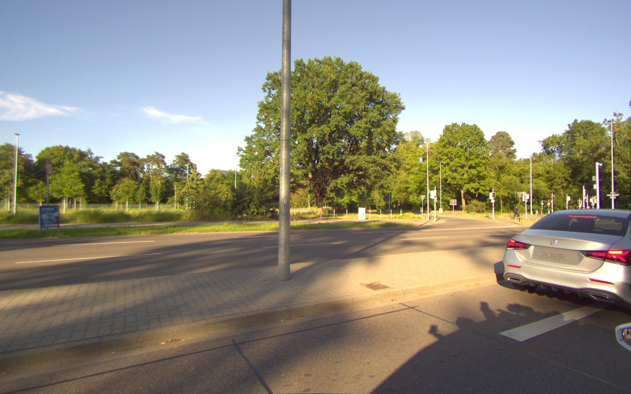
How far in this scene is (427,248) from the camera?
9136 millimetres

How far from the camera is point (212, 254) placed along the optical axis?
334 inches

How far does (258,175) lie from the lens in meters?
26.7

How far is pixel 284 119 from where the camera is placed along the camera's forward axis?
5.46 m

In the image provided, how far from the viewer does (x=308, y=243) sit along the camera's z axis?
10.9 m

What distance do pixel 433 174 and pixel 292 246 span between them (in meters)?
76.0

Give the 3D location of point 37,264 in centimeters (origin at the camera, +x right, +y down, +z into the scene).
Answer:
(-595, 134, 688)

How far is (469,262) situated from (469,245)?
9.99ft

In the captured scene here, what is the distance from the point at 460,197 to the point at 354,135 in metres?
52.1

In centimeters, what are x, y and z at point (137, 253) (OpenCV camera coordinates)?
(-466, 134, 835)

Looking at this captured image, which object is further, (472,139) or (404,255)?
(472,139)

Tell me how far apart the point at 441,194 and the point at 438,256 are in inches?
3043

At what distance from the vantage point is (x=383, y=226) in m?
20.8

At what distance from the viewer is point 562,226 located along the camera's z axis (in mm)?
4424

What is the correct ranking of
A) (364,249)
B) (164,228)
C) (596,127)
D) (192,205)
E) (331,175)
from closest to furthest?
(364,249) → (164,228) → (192,205) → (331,175) → (596,127)

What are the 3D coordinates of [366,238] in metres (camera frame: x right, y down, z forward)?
(1.86, 1.45, 12.37)

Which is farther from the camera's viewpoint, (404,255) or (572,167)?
(572,167)

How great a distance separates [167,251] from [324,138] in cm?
3141

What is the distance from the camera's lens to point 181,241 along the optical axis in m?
11.1

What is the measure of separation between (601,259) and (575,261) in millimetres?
257

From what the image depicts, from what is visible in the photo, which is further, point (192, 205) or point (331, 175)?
point (331, 175)

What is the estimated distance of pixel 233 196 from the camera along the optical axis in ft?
86.3

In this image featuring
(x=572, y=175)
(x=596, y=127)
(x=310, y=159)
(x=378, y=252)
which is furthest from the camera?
(x=572, y=175)
